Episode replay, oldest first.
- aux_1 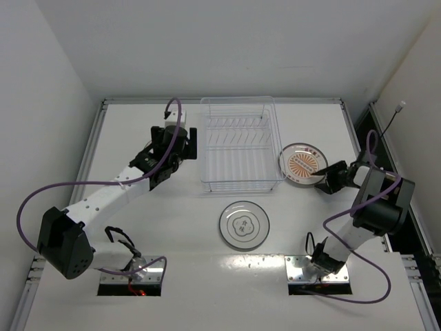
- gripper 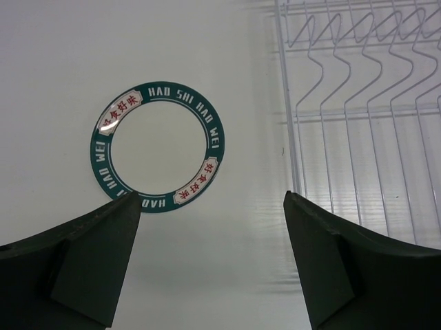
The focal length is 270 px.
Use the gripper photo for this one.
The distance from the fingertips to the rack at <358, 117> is 0.30 metres.
